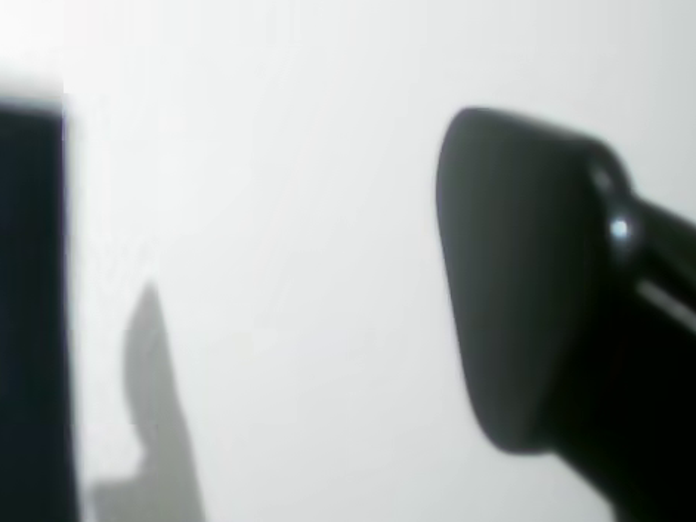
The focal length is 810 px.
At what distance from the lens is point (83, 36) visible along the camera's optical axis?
0.780 ft

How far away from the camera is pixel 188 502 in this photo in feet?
0.835

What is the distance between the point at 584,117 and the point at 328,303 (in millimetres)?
146

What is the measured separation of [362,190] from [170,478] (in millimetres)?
119

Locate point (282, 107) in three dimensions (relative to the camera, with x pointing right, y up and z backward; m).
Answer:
(-0.023, 0.053, -0.279)

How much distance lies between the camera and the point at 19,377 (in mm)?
225

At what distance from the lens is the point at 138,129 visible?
248mm

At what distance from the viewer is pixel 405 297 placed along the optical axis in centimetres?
30.5

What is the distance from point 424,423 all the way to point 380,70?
12.8cm

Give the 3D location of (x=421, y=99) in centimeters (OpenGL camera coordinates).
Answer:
(2.6, 6.0, -31.3)

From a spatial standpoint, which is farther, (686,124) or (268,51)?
(686,124)

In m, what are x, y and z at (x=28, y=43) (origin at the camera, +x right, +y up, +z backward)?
(-0.096, 0.066, -0.228)

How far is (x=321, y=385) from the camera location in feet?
0.931

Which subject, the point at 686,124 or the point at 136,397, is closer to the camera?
the point at 136,397

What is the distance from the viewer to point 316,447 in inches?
11.11

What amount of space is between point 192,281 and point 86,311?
0.120ft

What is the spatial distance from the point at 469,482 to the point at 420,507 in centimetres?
2.3

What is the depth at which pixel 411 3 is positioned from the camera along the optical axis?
0.312 m

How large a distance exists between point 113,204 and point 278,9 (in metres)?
0.092

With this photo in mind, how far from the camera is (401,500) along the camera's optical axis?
0.300 m
